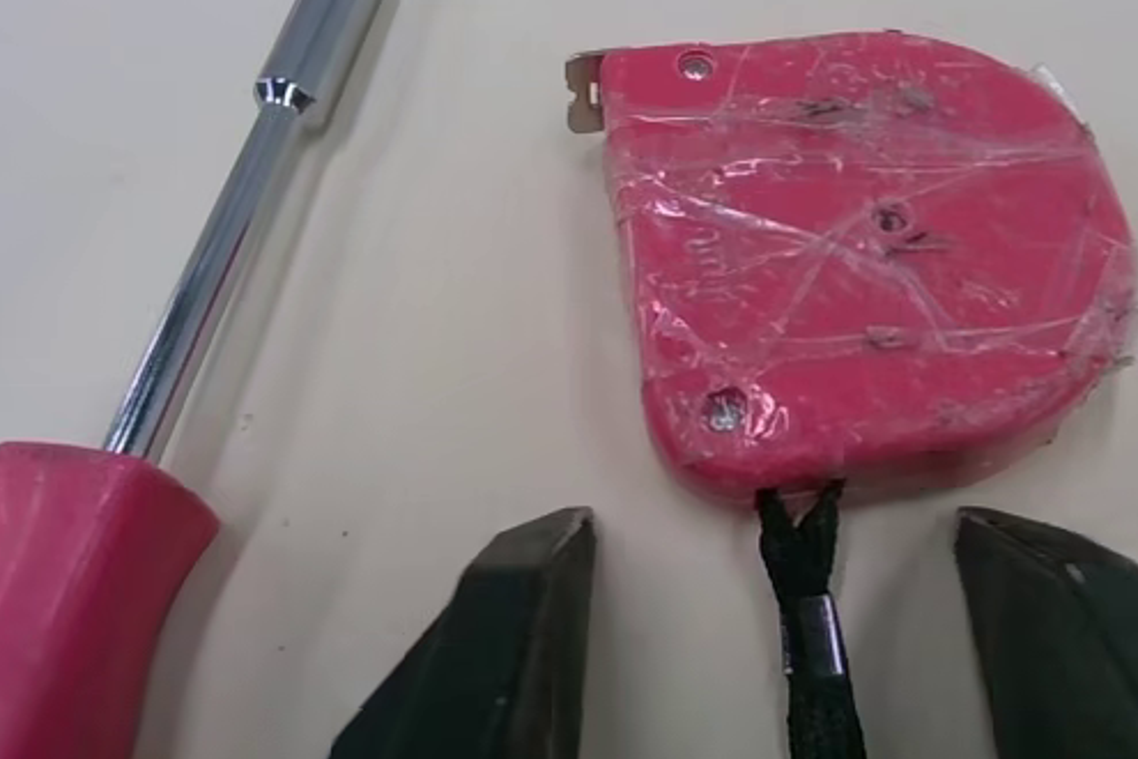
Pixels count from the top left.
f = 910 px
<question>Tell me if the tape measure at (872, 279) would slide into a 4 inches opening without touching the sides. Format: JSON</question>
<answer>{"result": true}</answer>
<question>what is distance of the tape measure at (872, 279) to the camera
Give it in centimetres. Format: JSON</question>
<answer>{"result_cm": 9.9}</answer>
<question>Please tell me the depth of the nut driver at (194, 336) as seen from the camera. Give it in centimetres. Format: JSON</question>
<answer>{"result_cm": 10.9}</answer>
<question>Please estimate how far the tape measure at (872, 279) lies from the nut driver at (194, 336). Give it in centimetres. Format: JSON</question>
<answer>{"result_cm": 8.1}</answer>
